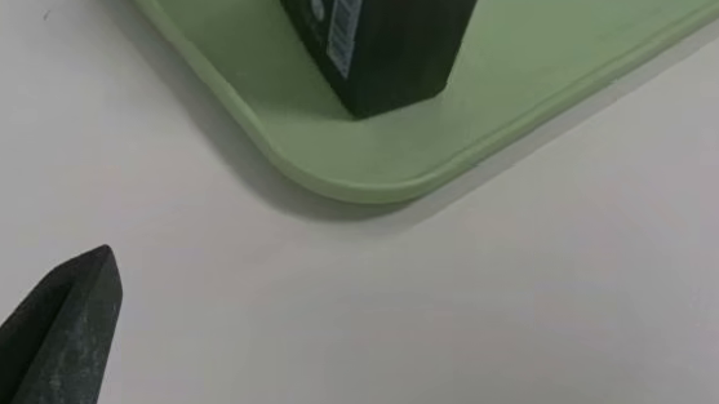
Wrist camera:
Q: The spot at pixel column 88, row 16 and the spot at pixel column 269, row 261: which is further from the camera?
A: spot at pixel column 88, row 16
Q: How much distance separates the camera from the spot at pixel column 18, row 167 in cm? Leave out the unit.
A: 23.2
Q: I'd like to know the distance between the spot at pixel column 405, row 248 and the spot at pixel column 84, row 70. (Unit: cm) Leave out the unit.
A: 10.9
